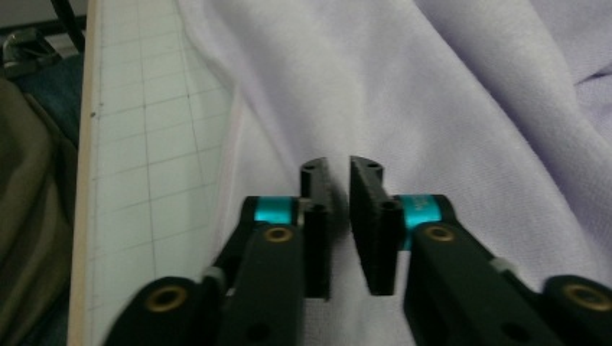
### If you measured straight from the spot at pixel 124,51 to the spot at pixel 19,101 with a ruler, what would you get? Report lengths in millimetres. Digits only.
150

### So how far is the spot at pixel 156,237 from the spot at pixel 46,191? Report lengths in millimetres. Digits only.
154

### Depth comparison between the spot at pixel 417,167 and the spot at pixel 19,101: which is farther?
spot at pixel 19,101

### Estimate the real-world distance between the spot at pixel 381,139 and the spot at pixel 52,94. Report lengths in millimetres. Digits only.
312

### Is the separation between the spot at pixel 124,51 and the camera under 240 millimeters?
yes

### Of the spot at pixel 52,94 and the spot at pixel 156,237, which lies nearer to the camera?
spot at pixel 156,237

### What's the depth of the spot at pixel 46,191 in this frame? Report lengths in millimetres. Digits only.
220

